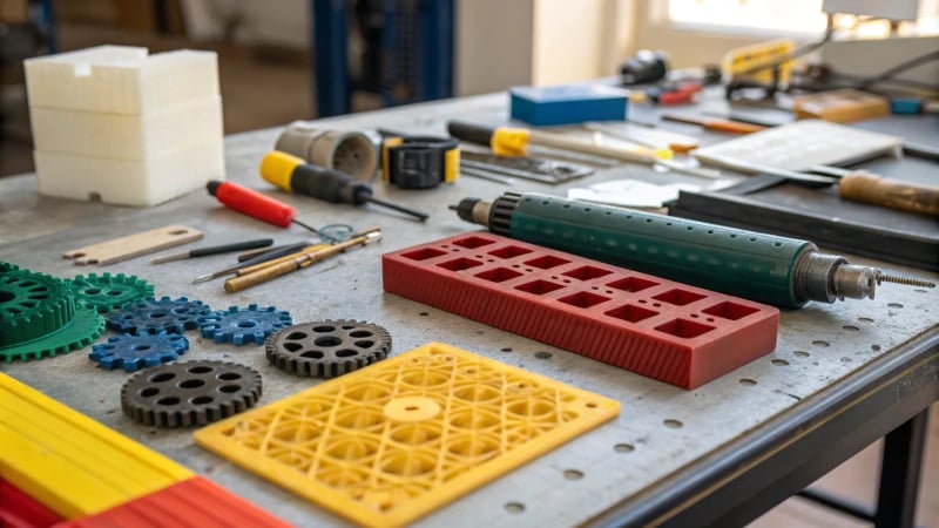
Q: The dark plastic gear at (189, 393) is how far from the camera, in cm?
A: About 86 cm
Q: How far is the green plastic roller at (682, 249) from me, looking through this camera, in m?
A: About 1.00 m
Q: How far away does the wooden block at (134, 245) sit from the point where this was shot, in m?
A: About 1.10 m
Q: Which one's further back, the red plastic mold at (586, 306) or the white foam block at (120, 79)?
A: The white foam block
